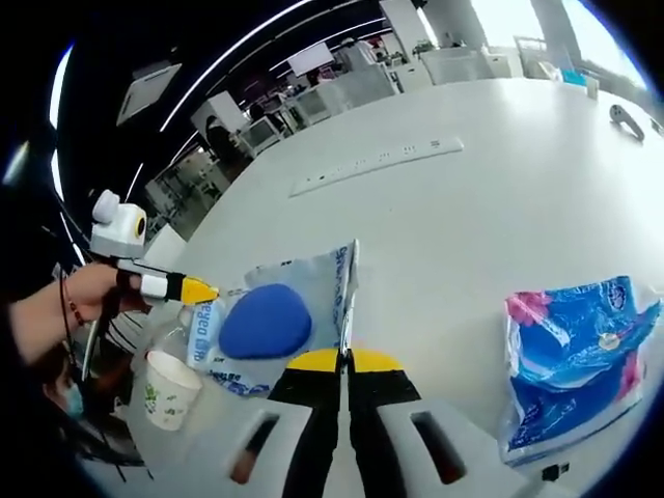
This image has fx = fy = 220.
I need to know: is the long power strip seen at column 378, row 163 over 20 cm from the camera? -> Yes
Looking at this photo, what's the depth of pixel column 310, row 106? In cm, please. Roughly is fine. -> 198
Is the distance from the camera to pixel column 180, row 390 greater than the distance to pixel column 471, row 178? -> No
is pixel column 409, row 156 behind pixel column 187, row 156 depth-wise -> No
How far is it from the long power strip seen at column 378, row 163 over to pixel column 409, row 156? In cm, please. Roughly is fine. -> 5
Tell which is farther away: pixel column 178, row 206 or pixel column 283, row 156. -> pixel column 178, row 206
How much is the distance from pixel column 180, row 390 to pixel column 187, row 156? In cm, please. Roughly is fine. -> 578
